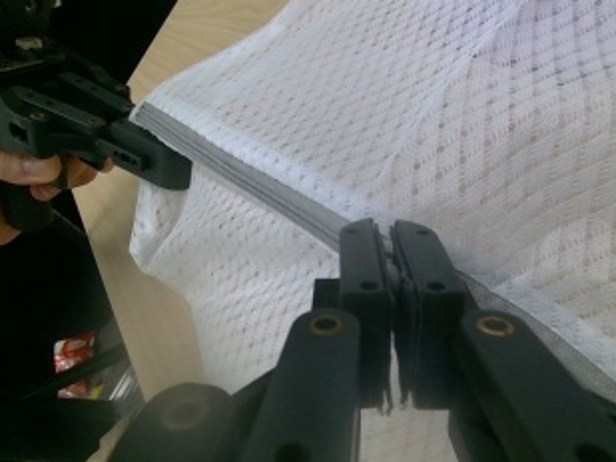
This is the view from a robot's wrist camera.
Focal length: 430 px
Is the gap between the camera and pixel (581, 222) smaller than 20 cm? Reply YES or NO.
YES

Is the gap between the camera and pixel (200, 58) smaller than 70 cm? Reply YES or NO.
YES

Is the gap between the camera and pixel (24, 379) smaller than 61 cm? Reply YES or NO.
NO

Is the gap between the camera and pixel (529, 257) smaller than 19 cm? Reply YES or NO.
YES

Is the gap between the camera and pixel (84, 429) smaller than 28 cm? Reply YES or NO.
NO

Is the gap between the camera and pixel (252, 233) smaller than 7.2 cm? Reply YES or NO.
NO

